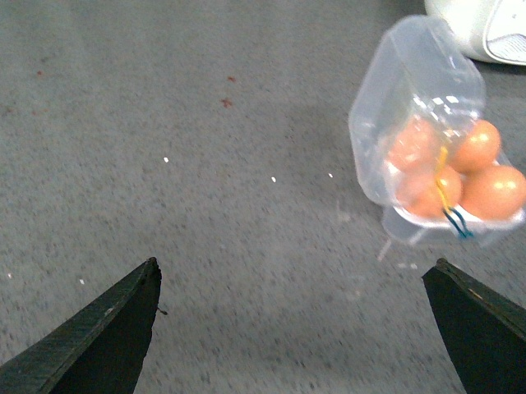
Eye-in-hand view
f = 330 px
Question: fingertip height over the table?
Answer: 13.0 centimetres

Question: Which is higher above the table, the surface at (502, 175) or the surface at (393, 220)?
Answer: the surface at (502, 175)

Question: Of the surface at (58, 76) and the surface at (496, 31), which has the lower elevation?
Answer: the surface at (58, 76)

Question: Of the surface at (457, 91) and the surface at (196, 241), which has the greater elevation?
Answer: the surface at (457, 91)

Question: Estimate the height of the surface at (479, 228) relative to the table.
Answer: 3.1 centimetres

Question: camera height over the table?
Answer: 22.3 centimetres

